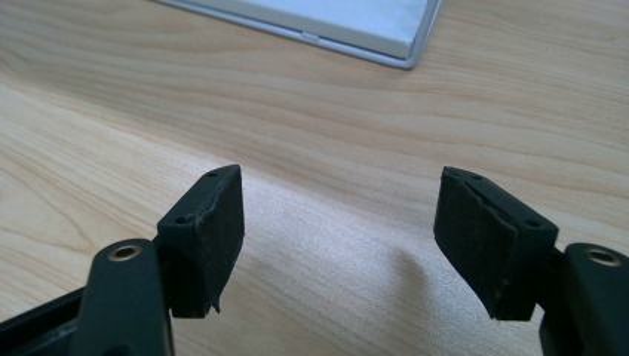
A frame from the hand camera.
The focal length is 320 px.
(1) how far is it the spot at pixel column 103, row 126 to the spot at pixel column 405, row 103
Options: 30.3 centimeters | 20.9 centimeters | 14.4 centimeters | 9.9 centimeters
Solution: 14.4 centimeters
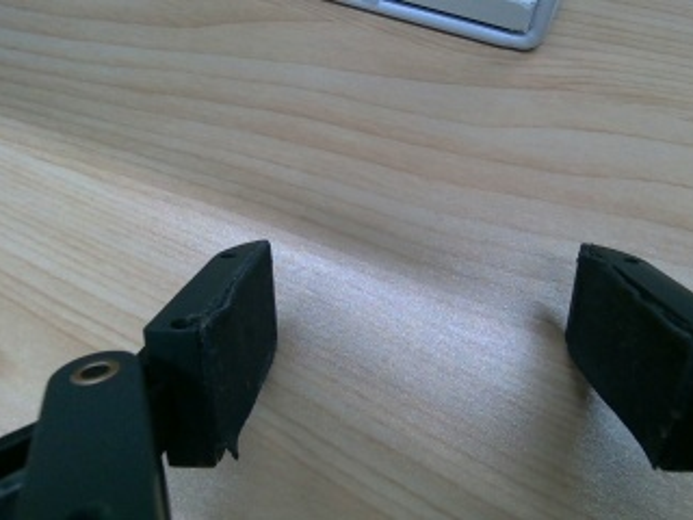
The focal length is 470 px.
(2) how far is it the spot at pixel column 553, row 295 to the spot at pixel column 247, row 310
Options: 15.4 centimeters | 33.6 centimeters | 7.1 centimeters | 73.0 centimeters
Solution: 7.1 centimeters
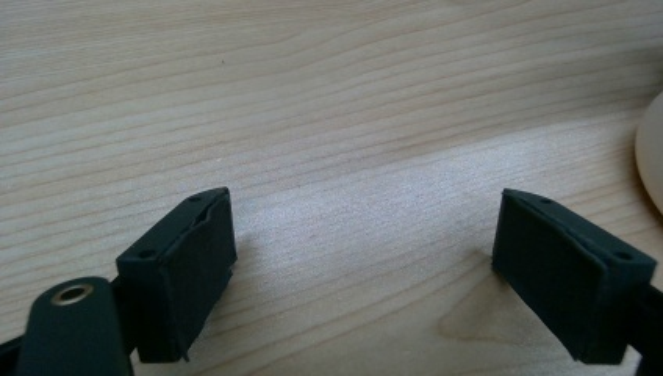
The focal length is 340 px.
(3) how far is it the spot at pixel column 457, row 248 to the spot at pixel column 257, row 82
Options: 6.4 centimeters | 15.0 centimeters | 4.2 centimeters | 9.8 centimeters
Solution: 9.8 centimeters
